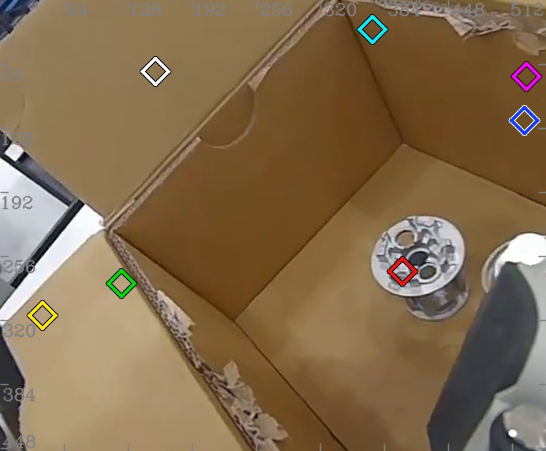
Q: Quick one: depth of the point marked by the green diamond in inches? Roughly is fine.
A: Roughly 12 inches.
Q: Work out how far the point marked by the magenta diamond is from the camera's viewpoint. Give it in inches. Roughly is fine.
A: Roughly 11 inches.
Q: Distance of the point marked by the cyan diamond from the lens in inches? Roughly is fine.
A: Roughly 14 inches.
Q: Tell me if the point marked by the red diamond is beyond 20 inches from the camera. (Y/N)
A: N.
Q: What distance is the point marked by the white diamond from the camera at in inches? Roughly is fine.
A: Roughly 13 inches.
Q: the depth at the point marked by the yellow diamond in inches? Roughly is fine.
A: Roughly 12 inches.
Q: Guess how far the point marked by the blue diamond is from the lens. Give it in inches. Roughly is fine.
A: Roughly 12 inches.
